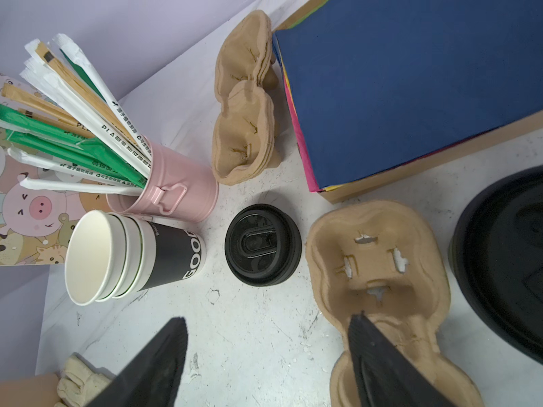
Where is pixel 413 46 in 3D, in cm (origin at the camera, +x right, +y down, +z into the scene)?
(12.8, -13.2, 20.7)

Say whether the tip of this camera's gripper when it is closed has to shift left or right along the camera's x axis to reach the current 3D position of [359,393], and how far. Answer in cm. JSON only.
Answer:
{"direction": "right", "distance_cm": 3.6}

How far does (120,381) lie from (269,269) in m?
0.19

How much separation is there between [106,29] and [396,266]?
0.61 metres

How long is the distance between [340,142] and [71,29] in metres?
0.56

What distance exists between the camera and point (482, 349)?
0.637ft

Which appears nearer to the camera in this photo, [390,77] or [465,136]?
[465,136]

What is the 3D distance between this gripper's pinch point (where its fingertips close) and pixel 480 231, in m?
0.11

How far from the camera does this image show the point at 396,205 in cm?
19.7

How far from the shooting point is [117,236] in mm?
223

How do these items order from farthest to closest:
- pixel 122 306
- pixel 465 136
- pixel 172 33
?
1. pixel 172 33
2. pixel 122 306
3. pixel 465 136

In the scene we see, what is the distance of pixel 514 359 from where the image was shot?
7.29 inches

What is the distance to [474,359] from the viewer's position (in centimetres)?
19.5

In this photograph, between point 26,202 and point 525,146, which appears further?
point 26,202

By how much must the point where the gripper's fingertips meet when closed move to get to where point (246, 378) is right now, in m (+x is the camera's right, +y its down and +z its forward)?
(-0.029, 0.150, 0.185)

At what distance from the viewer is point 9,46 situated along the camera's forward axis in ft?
1.42

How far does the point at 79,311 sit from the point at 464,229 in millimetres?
652

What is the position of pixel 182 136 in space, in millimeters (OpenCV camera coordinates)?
(-165, -116, 415)

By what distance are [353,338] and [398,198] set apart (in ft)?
0.60

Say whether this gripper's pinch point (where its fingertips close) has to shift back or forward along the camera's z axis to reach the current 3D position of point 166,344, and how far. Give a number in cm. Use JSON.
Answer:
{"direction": "back", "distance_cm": 1.8}

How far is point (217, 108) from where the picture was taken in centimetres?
38.5

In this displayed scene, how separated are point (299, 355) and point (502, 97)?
11.14 inches

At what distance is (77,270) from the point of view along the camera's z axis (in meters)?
0.24

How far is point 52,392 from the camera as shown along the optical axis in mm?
436

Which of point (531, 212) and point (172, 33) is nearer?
point (531, 212)

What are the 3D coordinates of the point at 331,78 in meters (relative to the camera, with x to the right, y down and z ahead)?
(0.062, -0.121, 0.238)

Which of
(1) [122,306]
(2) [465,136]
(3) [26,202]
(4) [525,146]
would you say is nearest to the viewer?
(2) [465,136]
